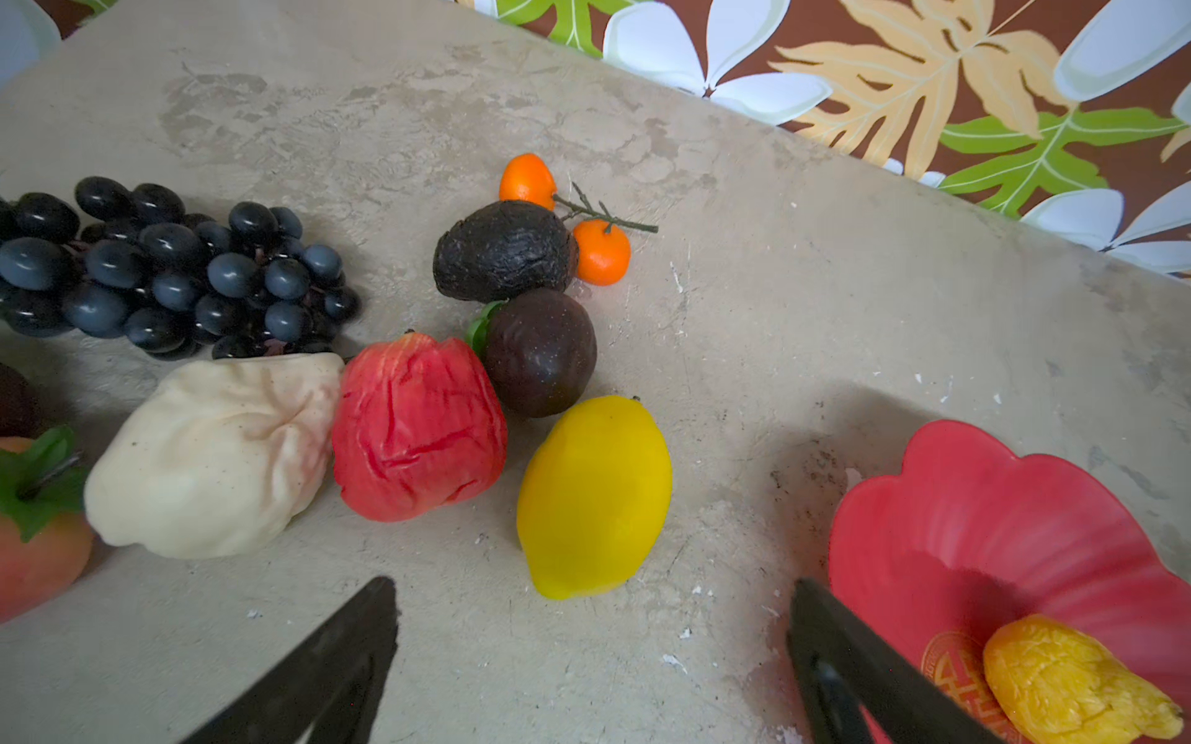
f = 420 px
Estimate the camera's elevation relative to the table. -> ~224 millimetres
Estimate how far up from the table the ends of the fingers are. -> ~119 millimetres
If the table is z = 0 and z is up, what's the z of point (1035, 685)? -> ~30 millimetres
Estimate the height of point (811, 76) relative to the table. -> ~31 millimetres
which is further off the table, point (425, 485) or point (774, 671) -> point (425, 485)
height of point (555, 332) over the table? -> ~56 millimetres
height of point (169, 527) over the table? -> ~49 millimetres
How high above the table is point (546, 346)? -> ~55 millimetres
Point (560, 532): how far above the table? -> ~49 millimetres
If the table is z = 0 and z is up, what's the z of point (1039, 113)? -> ~69 millimetres
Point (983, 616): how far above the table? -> ~0 millimetres
